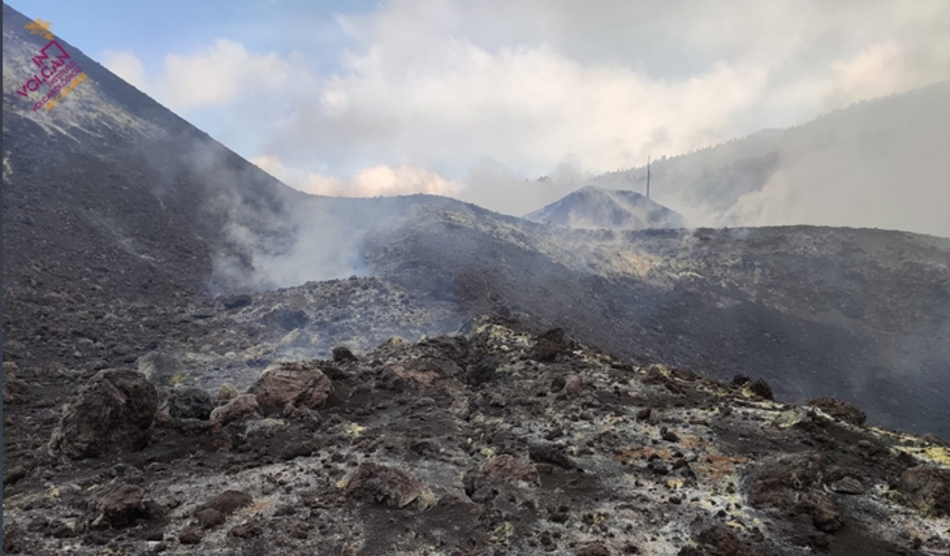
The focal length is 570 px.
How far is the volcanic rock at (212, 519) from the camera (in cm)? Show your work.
Endpoints: (195, 517), (225, 517)
True span ≈ 36.4 cm
Span in pixels = 225 - 195 = 30 px
Distance = focal length · true span / span in pixels = 570 · 36.4 / 30 = 691.6 cm
